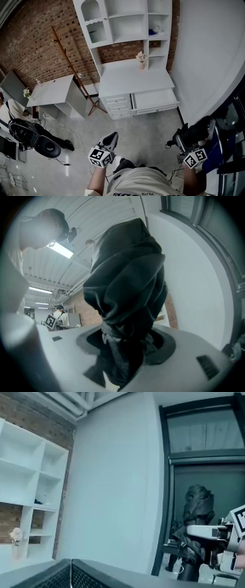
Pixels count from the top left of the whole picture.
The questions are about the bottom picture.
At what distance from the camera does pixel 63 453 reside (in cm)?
124.1

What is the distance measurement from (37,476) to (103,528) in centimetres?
78.4

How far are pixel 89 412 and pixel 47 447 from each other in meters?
0.992

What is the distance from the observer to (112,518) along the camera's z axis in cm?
120.3

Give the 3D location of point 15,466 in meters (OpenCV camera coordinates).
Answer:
(-0.852, -0.215, 0.792)

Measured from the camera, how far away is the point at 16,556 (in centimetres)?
74.2

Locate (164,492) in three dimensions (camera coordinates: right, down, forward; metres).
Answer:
(0.397, 0.018, 1.288)

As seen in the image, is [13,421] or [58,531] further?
[58,531]

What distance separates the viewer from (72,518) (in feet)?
4.635

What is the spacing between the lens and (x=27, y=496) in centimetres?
91.3

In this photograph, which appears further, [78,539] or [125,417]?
[125,417]

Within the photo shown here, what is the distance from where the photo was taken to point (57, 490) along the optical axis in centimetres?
115.6

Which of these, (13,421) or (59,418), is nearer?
(13,421)

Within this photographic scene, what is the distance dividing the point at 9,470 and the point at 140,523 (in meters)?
1.263

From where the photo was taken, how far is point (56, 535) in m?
1.423

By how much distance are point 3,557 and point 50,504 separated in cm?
66.8

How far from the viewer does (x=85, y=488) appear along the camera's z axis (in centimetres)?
142.9
